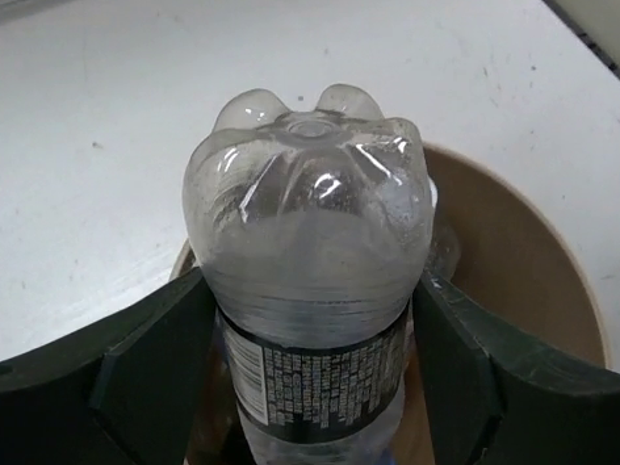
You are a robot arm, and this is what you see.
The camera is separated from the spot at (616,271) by 522 mm.
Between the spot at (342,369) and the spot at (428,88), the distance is 492 mm.
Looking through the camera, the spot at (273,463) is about 162 mm away.
